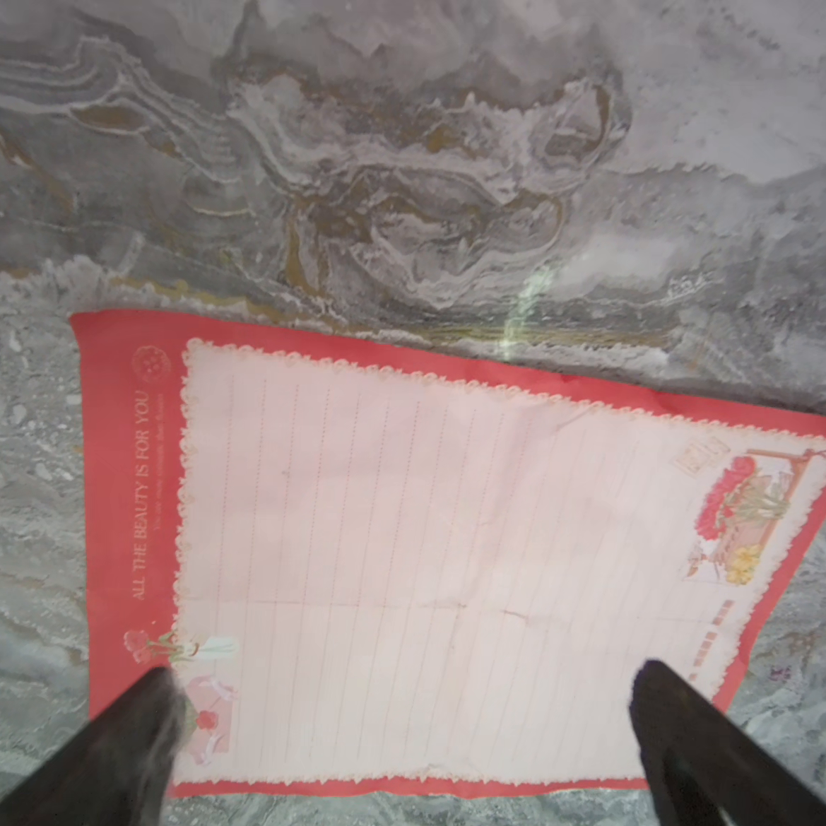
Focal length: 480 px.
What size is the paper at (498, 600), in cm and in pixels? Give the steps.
Real span ≈ 25.1 cm
Endpoints: (88, 540), (754, 638)
Span in pixels = √((754 - 88)² + (638 - 540)²) = 673 px
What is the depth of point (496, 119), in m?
0.12
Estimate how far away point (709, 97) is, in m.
0.13
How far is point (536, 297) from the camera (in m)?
0.14
